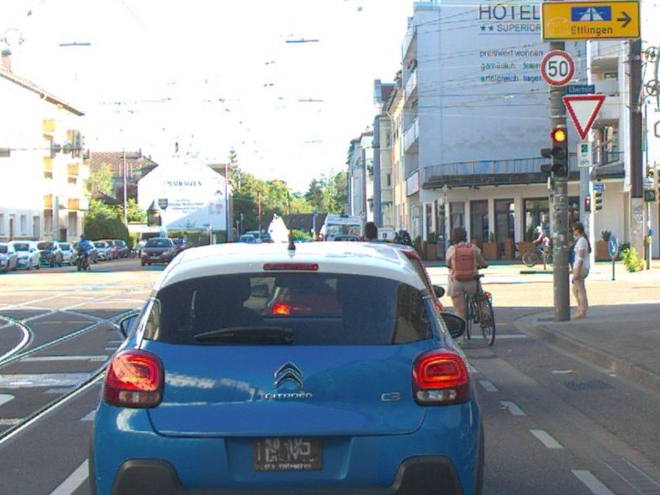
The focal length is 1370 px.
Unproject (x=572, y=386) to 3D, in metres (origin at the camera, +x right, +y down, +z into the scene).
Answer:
(2.55, 1.39, 14.24)

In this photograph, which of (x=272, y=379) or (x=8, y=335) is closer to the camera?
(x=272, y=379)

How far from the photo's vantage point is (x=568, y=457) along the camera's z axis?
9.65 meters

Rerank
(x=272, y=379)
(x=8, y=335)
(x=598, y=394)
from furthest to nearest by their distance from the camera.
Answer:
(x=8, y=335) → (x=598, y=394) → (x=272, y=379)

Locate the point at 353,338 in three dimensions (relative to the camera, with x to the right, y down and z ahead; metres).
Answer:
(0.10, 0.35, 5.61)

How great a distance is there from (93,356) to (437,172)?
57.2m

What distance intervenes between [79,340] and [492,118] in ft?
182

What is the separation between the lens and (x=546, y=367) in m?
16.2

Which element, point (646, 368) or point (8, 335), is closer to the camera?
point (646, 368)

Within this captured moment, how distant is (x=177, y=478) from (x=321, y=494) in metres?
0.58

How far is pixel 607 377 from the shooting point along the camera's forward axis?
48.8 ft

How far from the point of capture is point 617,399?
12.7 m

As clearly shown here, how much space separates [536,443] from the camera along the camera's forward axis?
10270 mm

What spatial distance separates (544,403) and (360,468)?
25.6 feet

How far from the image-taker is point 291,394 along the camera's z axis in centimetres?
559

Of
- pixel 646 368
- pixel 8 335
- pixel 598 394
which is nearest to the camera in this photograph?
pixel 598 394

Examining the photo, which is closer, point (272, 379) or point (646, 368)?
point (272, 379)

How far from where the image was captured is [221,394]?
564 cm

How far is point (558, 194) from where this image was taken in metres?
68.3

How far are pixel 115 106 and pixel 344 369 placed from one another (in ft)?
120

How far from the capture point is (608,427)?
36.7 feet

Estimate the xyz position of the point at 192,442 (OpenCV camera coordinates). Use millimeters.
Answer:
(-548, 745, 5562)

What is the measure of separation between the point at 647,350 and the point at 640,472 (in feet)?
24.2
